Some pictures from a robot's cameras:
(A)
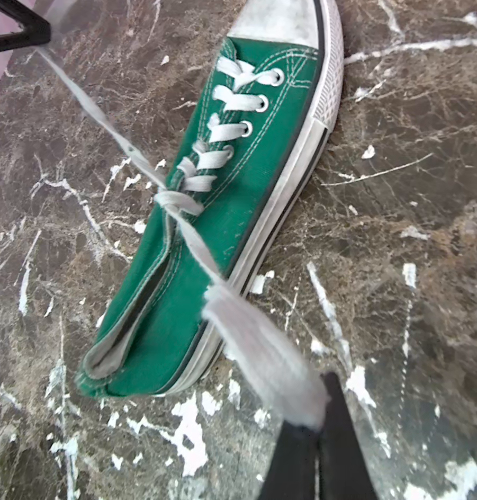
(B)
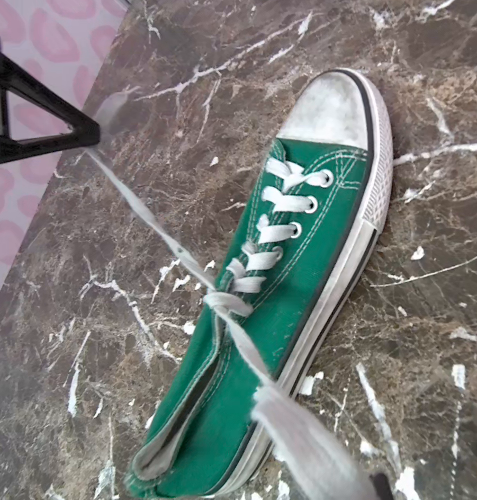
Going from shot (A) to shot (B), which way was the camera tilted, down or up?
Up
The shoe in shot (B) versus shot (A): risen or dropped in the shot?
Dropped
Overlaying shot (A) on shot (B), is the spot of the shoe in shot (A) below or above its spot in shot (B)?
Above
